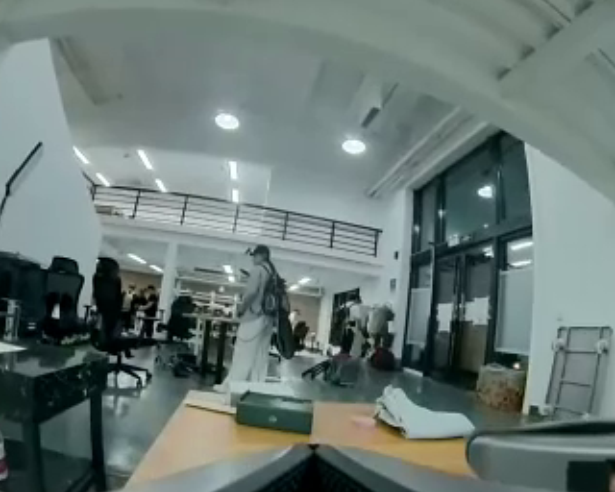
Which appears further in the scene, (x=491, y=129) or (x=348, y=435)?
(x=491, y=129)

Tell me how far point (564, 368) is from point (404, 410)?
2.707m

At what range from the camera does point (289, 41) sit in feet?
4.998

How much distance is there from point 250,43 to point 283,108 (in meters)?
4.767

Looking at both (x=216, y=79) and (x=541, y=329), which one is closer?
(x=541, y=329)

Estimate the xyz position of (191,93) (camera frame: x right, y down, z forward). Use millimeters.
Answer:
(-2423, -3327, 5759)

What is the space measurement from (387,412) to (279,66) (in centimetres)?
574.5

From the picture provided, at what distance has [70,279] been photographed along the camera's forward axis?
2.500 meters

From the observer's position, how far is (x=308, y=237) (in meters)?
7.293

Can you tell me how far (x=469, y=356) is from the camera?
4.050 m

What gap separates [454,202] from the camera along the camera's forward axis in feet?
18.204

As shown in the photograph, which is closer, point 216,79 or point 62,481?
point 62,481

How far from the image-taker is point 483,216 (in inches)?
182.93

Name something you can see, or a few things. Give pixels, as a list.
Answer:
- table [206, 456]

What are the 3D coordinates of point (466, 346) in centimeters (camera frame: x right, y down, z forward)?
(262.9, 158.0, 419.2)

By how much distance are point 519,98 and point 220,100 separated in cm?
573.6

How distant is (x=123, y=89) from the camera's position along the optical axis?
5.578 metres

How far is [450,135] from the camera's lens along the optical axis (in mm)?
5278
